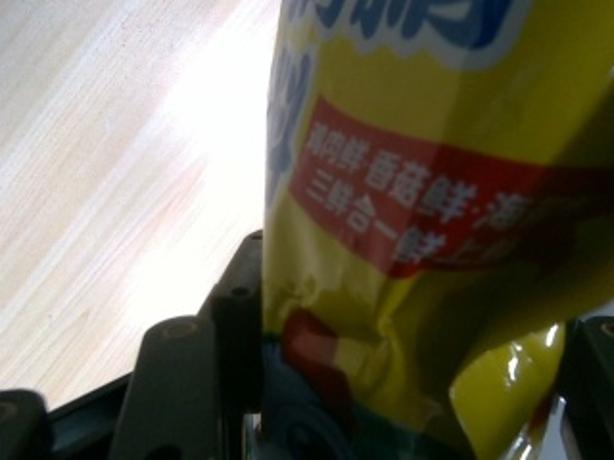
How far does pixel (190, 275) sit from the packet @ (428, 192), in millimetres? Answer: 367 mm
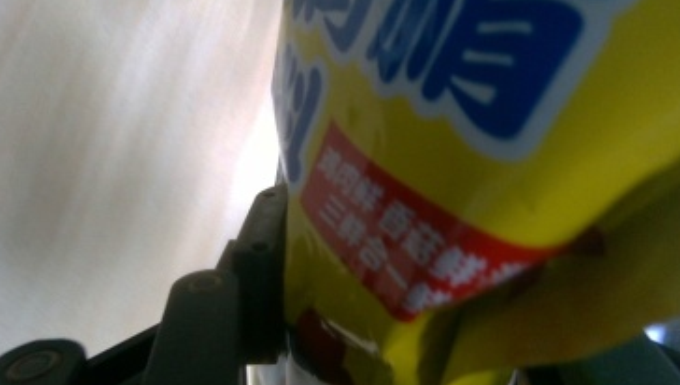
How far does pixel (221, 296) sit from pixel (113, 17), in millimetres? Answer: 132 mm
